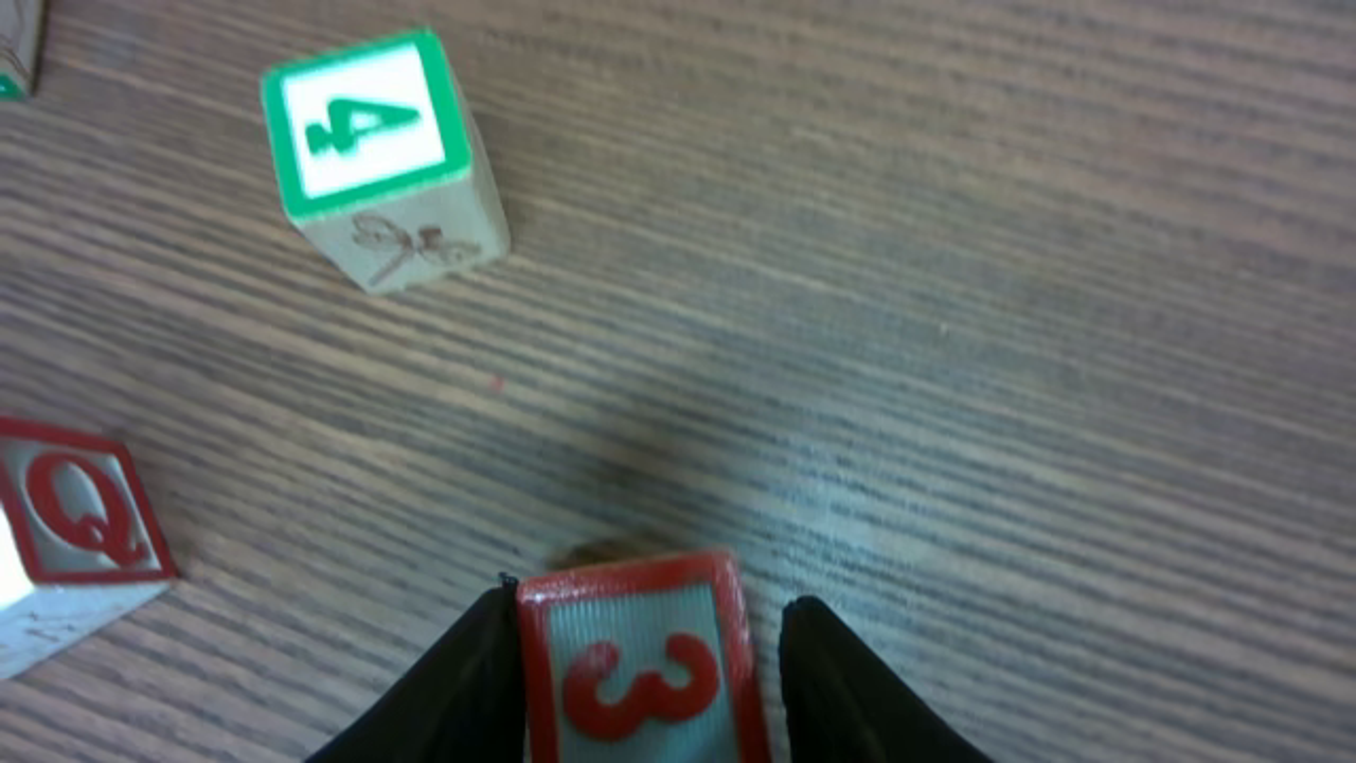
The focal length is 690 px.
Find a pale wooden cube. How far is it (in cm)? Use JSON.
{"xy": [373, 136], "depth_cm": 10.8}
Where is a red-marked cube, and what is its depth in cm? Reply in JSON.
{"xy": [638, 645], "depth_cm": 8.5}
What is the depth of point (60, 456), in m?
0.109
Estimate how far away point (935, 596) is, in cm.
12.0
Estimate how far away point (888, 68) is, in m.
0.149
